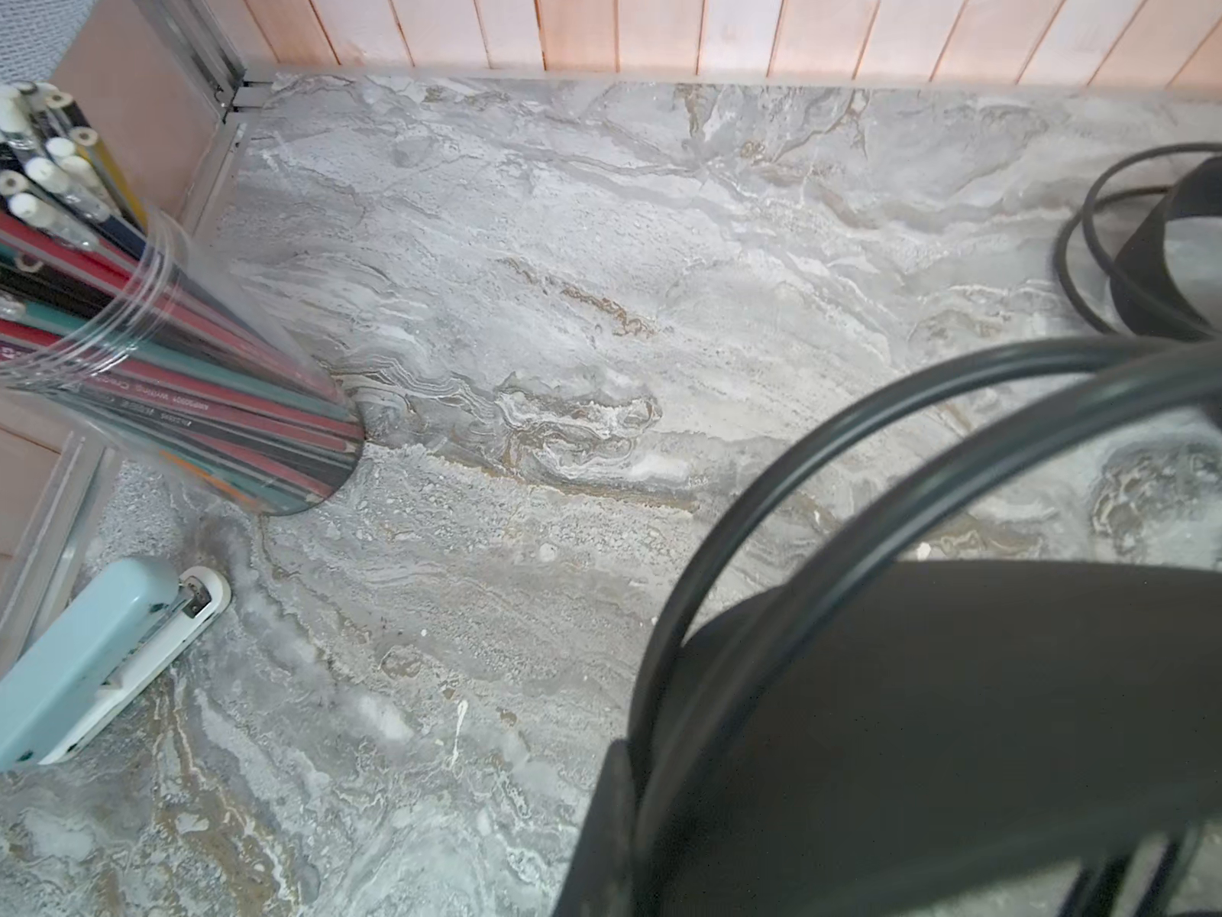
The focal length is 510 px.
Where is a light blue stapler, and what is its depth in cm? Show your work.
Position in the image: (127, 625)
Opposite edges: (50, 625), (128, 703)
Span in the image = sqrt((128 - 50)**2 + (703 - 625)**2) = 110 px
True span ~ 5.1 cm
Depth = focal length * true span / span in the image = 510 * 5.1 / 110 = 23.6 cm
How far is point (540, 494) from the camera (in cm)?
30.8
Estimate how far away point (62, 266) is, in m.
0.158
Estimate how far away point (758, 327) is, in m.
0.348
